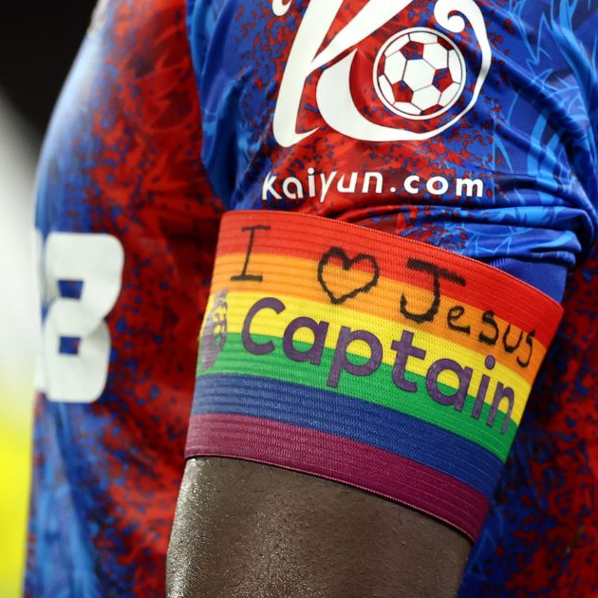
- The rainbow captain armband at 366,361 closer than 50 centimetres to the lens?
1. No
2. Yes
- 1
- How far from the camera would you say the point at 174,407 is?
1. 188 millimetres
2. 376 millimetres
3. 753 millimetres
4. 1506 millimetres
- 3
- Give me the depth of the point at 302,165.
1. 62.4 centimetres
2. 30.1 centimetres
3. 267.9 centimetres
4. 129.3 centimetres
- 1
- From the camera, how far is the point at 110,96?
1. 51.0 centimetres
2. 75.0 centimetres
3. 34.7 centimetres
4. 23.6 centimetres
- 2
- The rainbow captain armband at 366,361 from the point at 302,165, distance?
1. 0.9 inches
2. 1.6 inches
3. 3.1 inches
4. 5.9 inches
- 3
